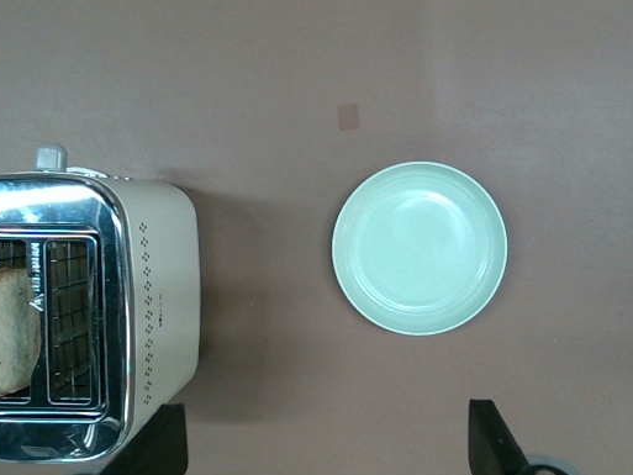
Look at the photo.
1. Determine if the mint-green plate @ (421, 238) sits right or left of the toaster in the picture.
right
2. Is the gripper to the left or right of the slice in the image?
right
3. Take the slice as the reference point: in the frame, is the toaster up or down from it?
up
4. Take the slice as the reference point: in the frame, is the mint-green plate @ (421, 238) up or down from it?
up
